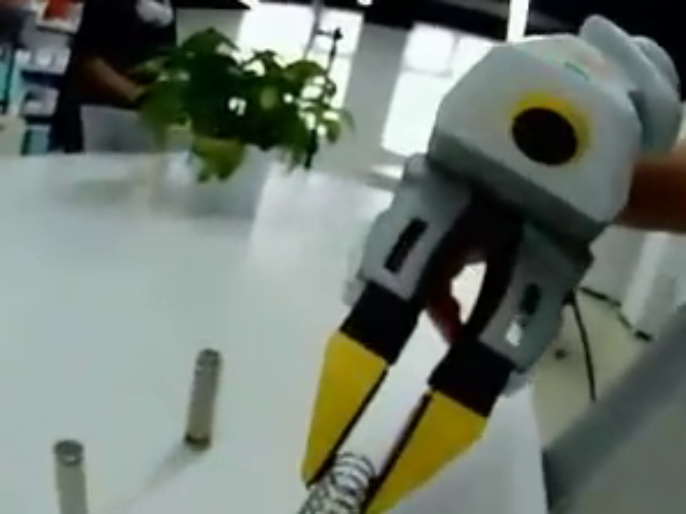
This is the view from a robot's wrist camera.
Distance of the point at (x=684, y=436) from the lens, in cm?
25.5
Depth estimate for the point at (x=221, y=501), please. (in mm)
212
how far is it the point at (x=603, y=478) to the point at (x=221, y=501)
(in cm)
26.1
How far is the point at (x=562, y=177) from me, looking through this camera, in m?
0.159
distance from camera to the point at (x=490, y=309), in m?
0.172
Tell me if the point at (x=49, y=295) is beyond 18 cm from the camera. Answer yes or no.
yes
